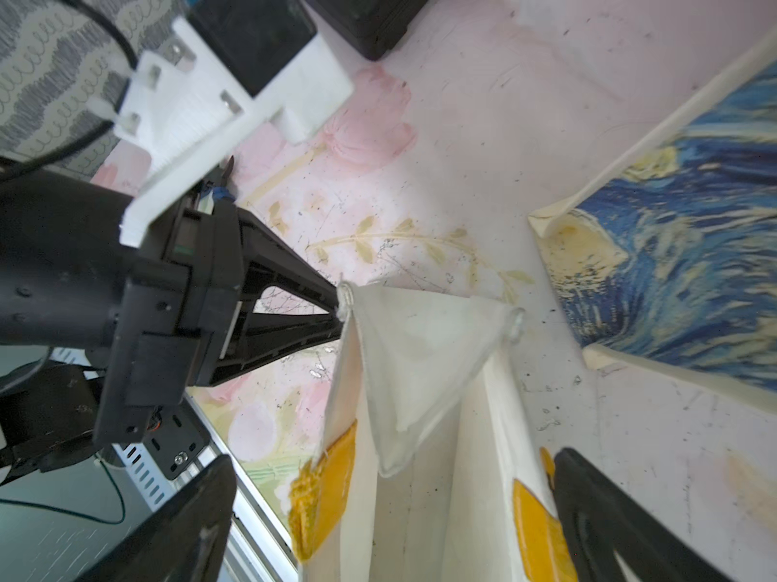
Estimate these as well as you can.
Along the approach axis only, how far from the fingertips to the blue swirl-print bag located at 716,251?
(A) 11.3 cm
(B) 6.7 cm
(A) 11.3 cm
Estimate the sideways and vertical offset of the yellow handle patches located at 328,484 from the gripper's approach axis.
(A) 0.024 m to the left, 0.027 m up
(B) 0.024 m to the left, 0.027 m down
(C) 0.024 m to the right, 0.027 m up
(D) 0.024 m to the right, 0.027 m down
(B) 0.024 m to the left, 0.027 m down
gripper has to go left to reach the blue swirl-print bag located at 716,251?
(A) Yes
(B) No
(B) No
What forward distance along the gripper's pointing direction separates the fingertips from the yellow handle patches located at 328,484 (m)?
0.014 m.
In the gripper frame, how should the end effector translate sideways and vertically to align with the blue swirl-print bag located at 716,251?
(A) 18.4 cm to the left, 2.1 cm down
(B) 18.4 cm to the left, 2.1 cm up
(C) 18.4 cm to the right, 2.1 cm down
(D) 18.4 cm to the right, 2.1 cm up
(D) 18.4 cm to the right, 2.1 cm up
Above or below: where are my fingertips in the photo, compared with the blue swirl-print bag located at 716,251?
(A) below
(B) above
(A) below
